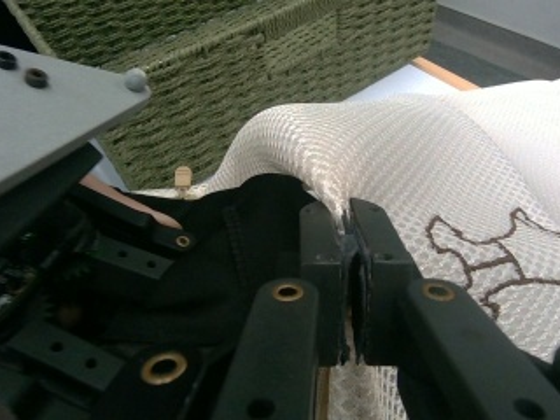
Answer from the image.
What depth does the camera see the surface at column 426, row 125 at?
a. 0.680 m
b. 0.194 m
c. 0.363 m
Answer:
b
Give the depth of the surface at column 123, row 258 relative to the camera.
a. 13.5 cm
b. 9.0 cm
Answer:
a
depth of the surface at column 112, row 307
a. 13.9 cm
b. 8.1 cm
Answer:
a
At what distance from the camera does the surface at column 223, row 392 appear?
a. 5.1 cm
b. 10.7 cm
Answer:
a
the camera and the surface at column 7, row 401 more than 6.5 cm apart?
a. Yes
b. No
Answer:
a
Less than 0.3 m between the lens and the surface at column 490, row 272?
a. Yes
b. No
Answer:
a
